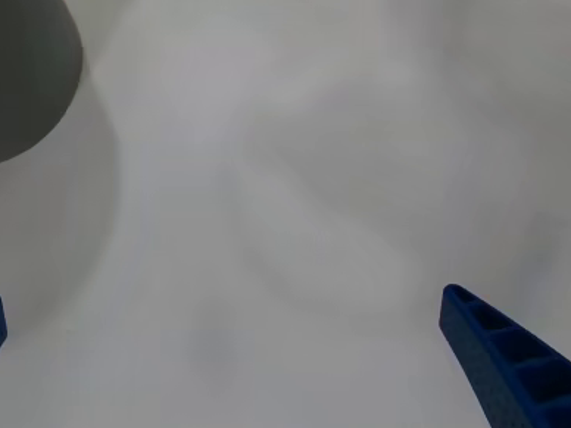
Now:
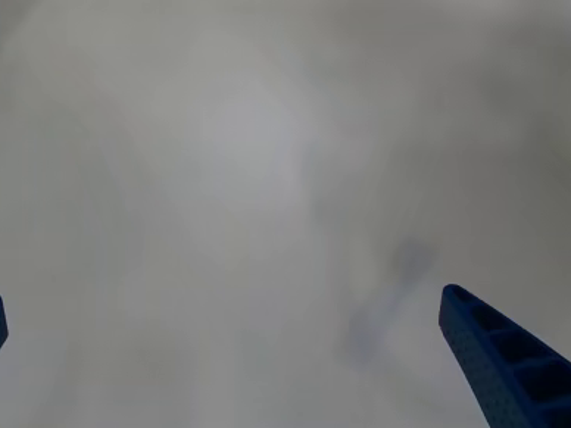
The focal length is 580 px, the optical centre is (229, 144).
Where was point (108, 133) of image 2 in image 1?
[245, 115]
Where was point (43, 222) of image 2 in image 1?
[187, 204]
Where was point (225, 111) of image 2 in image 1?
[363, 94]
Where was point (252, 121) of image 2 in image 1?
[390, 105]
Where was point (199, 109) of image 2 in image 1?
[336, 92]
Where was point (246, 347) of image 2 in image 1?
[405, 318]
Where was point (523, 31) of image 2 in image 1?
out of view
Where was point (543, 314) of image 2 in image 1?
out of view
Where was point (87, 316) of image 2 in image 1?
[245, 294]
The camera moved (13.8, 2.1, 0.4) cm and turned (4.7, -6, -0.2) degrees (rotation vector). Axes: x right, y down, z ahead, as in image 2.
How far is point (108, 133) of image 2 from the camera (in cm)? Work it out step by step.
Same point in image 1: (245, 115)
Lens distortion: small
Without the rotation = (245, 115) rotated by (-4.7, 6, 0.2) degrees = (306, 163)
Disparity in x = 306 - 108 = 198 px
Pixels from centre = 306 - 229 = 77 px
Depth = (focal length * move right - pixels from centre * move ahead) / disparity = (580 * 13.8 - 77 * 0.4) / 198 = (8004 - 30.8) / 198 = 7973.2 / 198 = 40.3 cm
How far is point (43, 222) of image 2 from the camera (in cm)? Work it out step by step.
Same point in image 1: (187, 204)
Lens distortion: small
Without the rotation = (187, 204) rotated by (-4.7, 6, 0.2) degrees = (247, 252)
Disparity in x = 247 - 43 = 204 px
Pixels from centre = 247 - 229 = 18 px
Depth = (focal length * move right - pixels from centre * move ahead) / disparity = (580 * 13.8 - 18 * 0.4) / 204 = (8004 - 7.2) / 204 = 7996.8 / 204 = 39.2 cm
